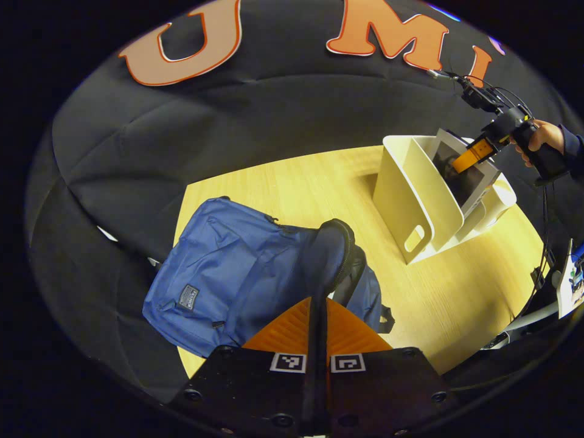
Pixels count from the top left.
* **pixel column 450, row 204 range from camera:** 27.1 centimetres
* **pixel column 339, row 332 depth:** 8.8 centimetres
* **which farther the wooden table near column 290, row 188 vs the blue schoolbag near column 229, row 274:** The wooden table
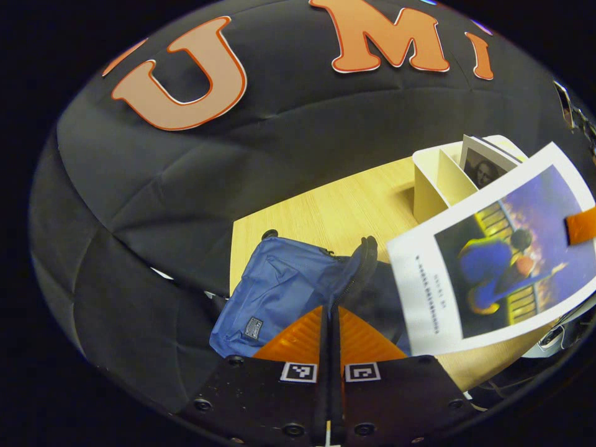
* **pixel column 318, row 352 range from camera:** 7.8 centimetres
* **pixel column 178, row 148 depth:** 40.8 centimetres
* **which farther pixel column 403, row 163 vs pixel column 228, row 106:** Pixel column 403, row 163
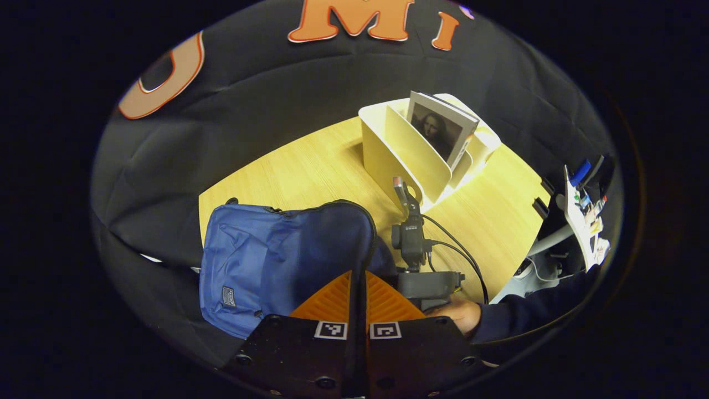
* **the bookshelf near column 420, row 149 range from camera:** 33.7 centimetres
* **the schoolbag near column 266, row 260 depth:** 27.9 centimetres
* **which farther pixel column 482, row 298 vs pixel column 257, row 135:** Pixel column 257, row 135
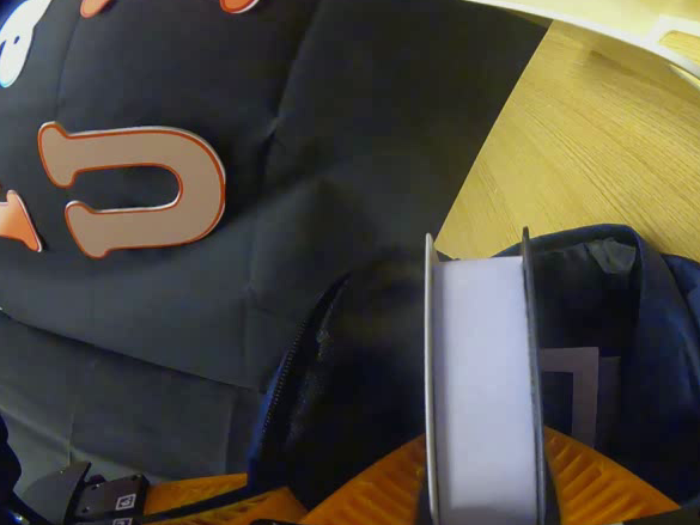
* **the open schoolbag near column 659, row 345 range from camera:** 14.5 centimetres
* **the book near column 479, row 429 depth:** 10.3 centimetres
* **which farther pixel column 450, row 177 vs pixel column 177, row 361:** Pixel column 177, row 361
